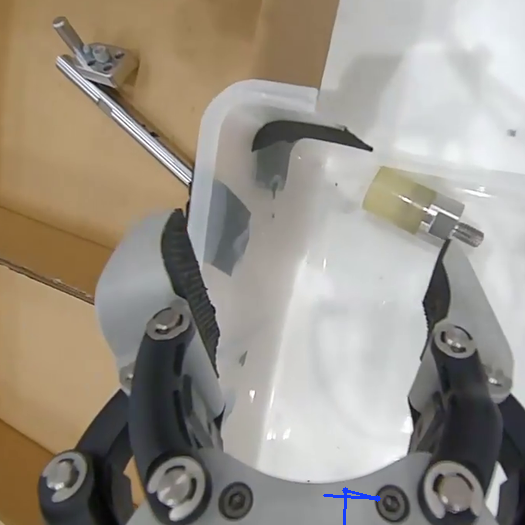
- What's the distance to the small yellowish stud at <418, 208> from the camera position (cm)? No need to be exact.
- 18 cm
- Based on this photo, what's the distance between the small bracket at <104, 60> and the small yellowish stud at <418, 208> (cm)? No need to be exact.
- 22 cm
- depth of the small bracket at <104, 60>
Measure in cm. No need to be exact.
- 24 cm
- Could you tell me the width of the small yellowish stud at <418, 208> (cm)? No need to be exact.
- 2 cm
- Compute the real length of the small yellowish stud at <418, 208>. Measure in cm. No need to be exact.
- 6 cm
